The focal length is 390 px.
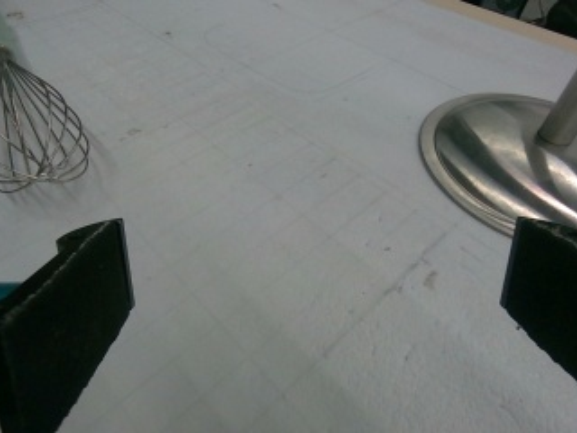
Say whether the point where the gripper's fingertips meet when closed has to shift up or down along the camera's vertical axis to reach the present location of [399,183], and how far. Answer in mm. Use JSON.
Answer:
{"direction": "up", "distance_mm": 26}

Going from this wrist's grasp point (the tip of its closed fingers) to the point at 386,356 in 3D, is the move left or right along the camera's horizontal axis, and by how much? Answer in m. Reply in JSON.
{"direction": "right", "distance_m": 0.036}

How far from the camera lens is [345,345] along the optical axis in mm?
165

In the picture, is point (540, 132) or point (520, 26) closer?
point (540, 132)

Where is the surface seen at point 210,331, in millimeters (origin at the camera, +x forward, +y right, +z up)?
(167, -34, -49)

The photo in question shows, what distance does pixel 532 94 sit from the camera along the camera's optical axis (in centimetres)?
30.2

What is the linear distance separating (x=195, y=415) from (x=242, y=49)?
0.287m

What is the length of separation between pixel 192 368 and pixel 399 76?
0.264 meters

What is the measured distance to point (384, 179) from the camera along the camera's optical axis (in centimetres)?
23.3

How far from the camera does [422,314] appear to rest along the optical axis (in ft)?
0.578

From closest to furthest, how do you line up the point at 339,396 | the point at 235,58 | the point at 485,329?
the point at 339,396
the point at 485,329
the point at 235,58

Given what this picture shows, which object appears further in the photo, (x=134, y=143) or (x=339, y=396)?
(x=134, y=143)

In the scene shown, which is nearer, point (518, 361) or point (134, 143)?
point (518, 361)

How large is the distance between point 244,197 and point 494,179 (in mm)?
144

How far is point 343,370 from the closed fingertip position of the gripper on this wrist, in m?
0.074

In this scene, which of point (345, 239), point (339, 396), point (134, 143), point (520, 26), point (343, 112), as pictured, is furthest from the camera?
point (520, 26)

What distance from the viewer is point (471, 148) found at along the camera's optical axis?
24.6 cm

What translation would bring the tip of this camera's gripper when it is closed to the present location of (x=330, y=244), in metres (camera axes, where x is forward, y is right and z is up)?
(0.087, 0.017, -0.008)

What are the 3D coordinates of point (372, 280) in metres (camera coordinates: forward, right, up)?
(0.187, 0.039, -0.030)

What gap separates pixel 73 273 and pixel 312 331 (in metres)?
0.118

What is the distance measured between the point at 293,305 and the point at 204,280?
0.043 metres

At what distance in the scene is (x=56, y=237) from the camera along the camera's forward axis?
19.5 centimetres

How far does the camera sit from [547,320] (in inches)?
3.20

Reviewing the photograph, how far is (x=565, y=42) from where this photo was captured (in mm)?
366

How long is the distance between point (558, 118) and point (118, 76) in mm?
302

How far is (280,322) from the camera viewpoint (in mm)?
171

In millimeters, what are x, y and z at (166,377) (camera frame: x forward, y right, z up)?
(153, -48, -64)
